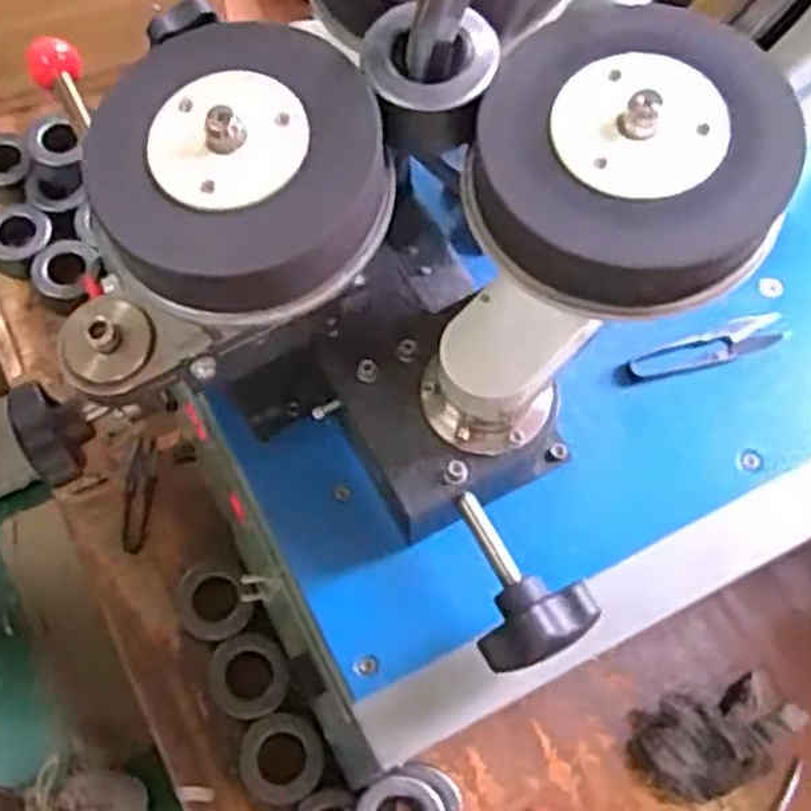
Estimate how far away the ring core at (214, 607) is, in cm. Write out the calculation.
Opposite edges: (213, 563), (213, 642)
Actual size ≈ 6.2 cm
Size in the image = 642 - 563 = 79 px
Focal length ≈ 930 px
Distance = focal length * actual size / size in the image = 930 * 6.2 / 79 = 73.0 cm
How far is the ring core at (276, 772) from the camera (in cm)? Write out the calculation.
Opposite edges: (281, 712), (281, 807)
Actual size ≈ 6.9 cm
Size in the image = 807 - 712 = 95 px
Distance = focal length * actual size / size in the image = 930 * 6.9 / 95 = 67.5 cm
